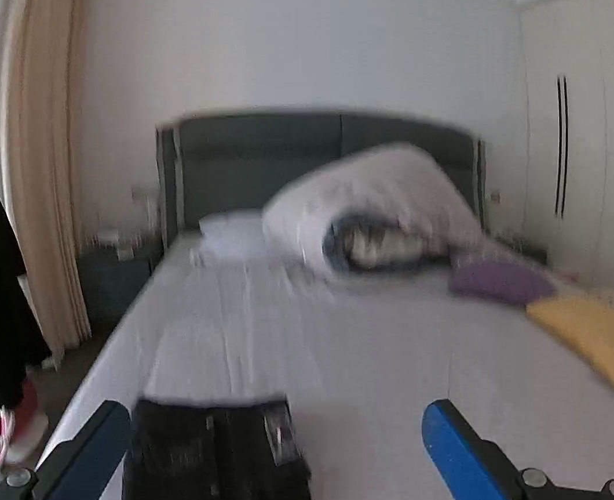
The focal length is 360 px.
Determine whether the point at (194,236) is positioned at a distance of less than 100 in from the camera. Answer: yes
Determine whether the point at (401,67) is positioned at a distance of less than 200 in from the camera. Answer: yes
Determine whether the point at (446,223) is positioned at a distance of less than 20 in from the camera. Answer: no
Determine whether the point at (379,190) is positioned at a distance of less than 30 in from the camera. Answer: no
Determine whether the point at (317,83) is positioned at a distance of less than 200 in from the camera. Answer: yes
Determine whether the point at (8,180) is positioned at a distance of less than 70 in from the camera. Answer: yes
